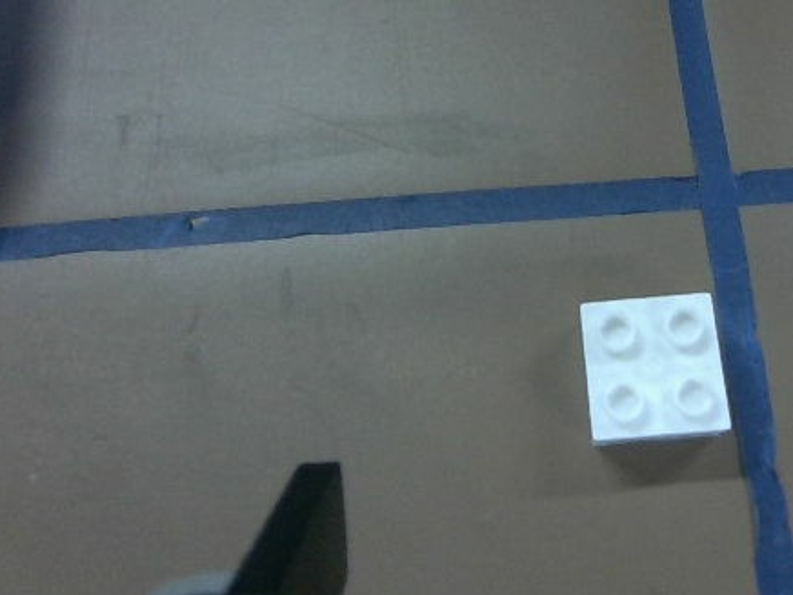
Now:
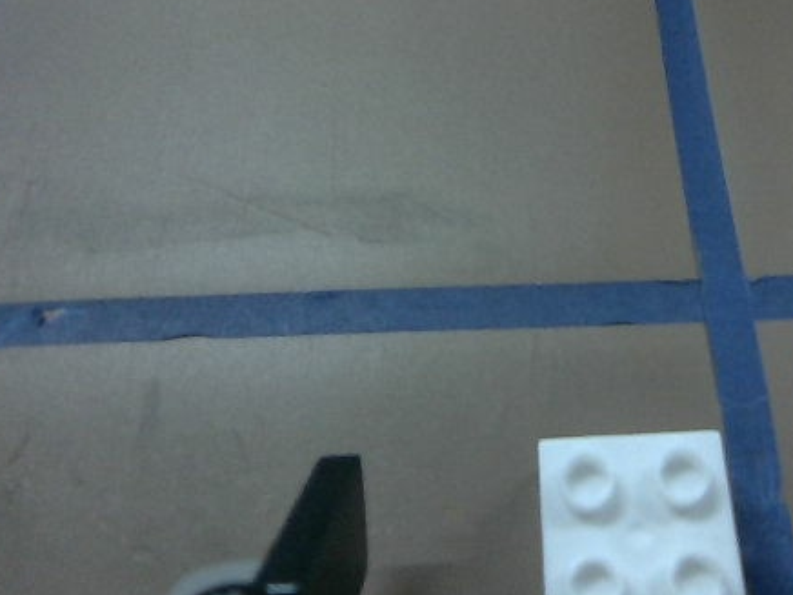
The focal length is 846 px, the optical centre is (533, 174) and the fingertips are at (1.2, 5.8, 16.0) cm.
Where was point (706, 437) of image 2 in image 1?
[701, 297]
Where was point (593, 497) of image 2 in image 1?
[621, 342]
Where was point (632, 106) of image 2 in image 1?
[641, 31]
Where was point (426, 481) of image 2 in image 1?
[496, 334]
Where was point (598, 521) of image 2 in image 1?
[625, 358]
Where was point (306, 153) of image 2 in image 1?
[378, 82]
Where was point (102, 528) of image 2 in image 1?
[265, 376]
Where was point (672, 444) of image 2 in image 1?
[676, 303]
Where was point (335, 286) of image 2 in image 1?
[414, 191]
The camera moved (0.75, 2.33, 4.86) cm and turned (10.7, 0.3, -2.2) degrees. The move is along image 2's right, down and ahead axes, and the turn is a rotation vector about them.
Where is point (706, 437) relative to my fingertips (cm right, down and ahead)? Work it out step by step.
In image 1: (701, 297)
Lens distortion: small
Without the rotation = (701, 297) rotated by (-10.7, -0.3, 2.2) degrees = (696, 471)
Disparity in y = 471 − 437 = 34 px
Pixels from centre = 471 − 174 = 297 px
Depth = (focal length × move down − pixels from centre × move ahead) / disparity = (846 × 2.33 − 297 × 4.86) / 34 = (1971.18 − 1443.42) / 34 = 527.76 / 34 = 15.5 cm
Right of the camera = (x − centre x) × depth / focal length = (706 − 533) × 15.5 / 846 = 3.2 cm
Down from the camera = (y − centre y) × depth / focal length = (437 − 174) × 15.5 / 846 = 4.8 cm
From the fingertips = (right, down, depth) − fingertips = (3.2, 4.8, 15.5) − (1.2, 5.8, 16.0) = (2.0, -1.0, -0.5) cm
Would the fingertips close on that exact spot? maybe
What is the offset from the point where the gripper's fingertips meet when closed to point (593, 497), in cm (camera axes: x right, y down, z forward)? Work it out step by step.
In image 1: (621, 342)
Lens distortion: small
Without the rotation = (621, 342) rotated by (-10.7, -0.3, 2.2) degrees = (611, 518)
Disparity in y = 518 − 497 = 21 px
Pixels from centre = 518 − 174 = 344 px
Depth = (focal length × move down − pixels from centre × move ahead) / disparity = (846 × 2.33 − 344 × 4.86) / 21 = (1971.18 − 1671.84) / 21 = 299.34 / 21 = 14.3 cm
Right of the camera = (x − centre x) × depth / focal length = (593 − 533) × 14.3 / 846 = 1.0 cm
Down from the camera = (y − centre y) × depth / focal length = (497 − 174) × 14.3 / 846 = 5.5 cm
From the fingertips = (right, down, depth) − fingertips = (1.0, 5.5, 14.3) − (1.2, 5.8, 16.0) = (-0.2, -0.3, -1.7) cm
Would the fingertips close on that exact spot? yes
